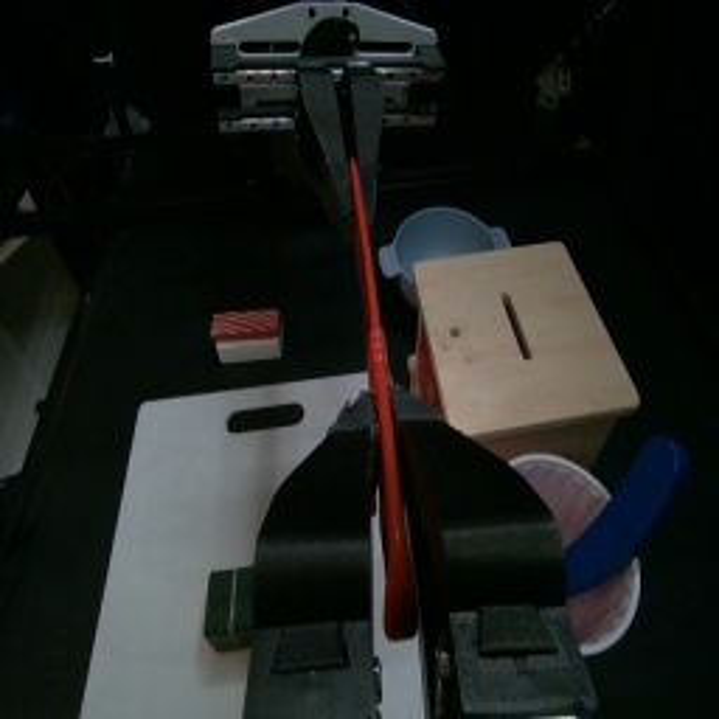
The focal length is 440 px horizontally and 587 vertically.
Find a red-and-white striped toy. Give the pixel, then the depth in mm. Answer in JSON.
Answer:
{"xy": [248, 332], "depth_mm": 493}

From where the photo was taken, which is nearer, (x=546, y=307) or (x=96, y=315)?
(x=546, y=307)

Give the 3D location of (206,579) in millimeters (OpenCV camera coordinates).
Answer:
(-136, 143, 379)

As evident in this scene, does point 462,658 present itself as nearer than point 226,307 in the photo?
Yes

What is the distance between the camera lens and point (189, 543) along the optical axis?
39.6 centimetres

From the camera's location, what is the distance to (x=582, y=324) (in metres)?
0.348

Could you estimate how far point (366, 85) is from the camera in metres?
0.263

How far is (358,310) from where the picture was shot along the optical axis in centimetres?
54.6

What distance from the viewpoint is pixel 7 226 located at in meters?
0.616

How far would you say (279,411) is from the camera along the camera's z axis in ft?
1.542

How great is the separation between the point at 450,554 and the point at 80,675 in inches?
15.67

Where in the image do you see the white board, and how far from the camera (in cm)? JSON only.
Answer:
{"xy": [183, 506], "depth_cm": 41.4}

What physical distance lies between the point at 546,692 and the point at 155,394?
493 millimetres

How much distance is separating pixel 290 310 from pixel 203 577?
256 millimetres

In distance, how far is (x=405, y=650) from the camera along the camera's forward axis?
348 mm

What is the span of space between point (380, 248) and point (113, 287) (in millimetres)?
357

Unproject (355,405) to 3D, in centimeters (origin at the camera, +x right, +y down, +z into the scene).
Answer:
(-0.2, 0.9, 12.2)

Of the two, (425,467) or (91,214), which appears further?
(91,214)

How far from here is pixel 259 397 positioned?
479 mm
